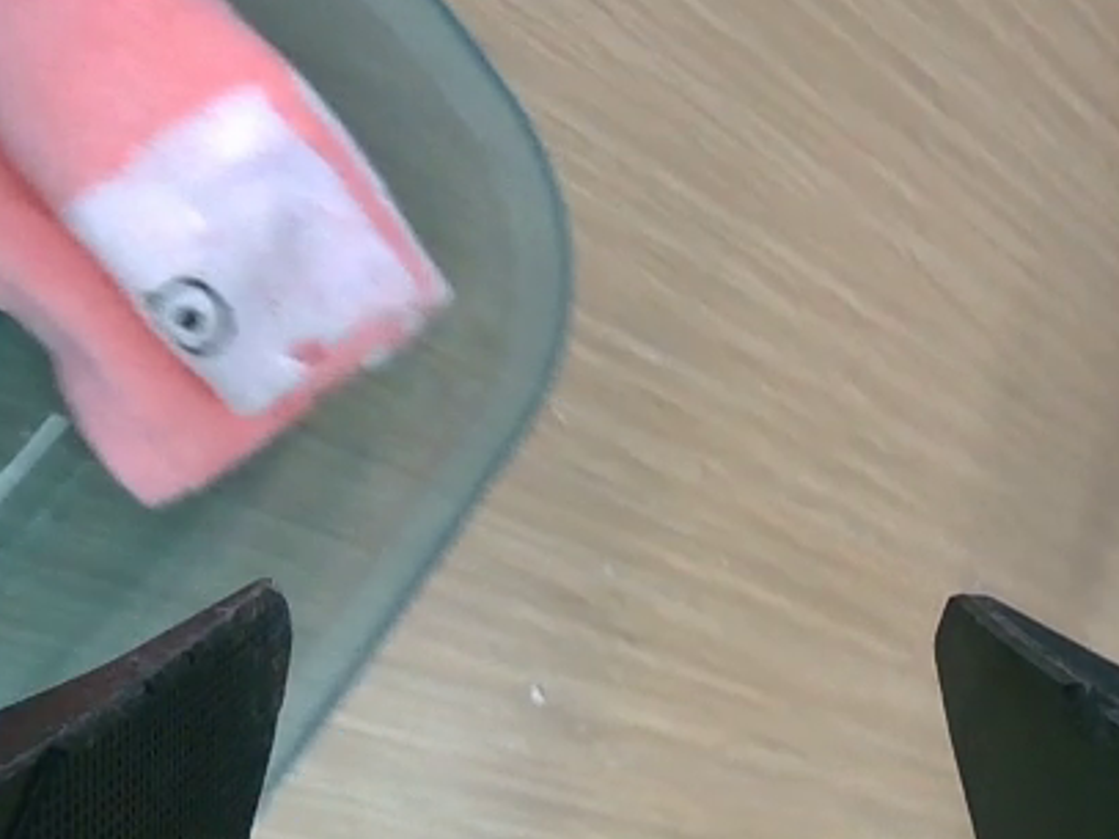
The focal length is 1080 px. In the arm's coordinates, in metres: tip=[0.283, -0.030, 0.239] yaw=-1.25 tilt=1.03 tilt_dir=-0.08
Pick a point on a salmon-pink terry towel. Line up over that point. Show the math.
Salmon-pink terry towel: pixel (240, 218)
Where the gripper would land: (237, 548)
Gap right in the image ≈ -0.014 m
Gap up in the image ≈ 0.088 m
Image right, in the arm's axes = (cos(yaw), sin(yaw)) = (cos(-1.25), sin(-1.25)) = (0.315, -0.949)
Image up, in the arm's axes = (-sin(yaw), cos(yaw)) = (0.949, 0.315)
Move = gap right · image right + gap up · image up = -0.014 · (0.315, -0.949) + 0.088 · (0.949, 0.315) = (0.079, 0.041) m
New position = tip + move = (0.283, -0.030) + (0.079, 0.041) = (0.362, 0.011) m
Distance to move = √(0.079² + 0.041²) = 0.089 m
Already lined up (within 0.02 m)? 0.089 ≥ 0.02, so no
